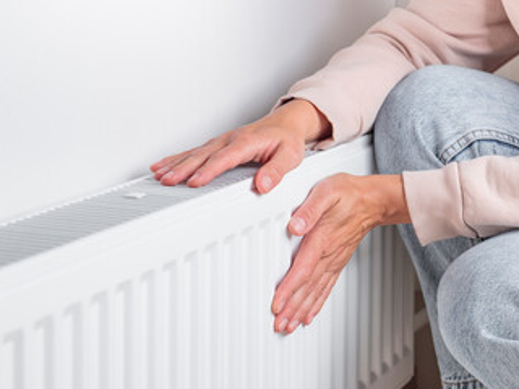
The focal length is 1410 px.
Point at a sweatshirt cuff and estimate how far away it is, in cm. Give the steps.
Position in the image: (326, 111)
Endpoints: (292, 88), (351, 140)
Apparent span = √((351 − 292)² + (140 − 88)²) = 79 px
Physical span ≈ 7.5 cm
Distance = focal length × physical span / apparent span = 1410 × 7.5 / 79 = 133.9 cm
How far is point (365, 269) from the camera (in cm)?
142.7
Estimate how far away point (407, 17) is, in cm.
152.3
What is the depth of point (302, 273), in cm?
125.1
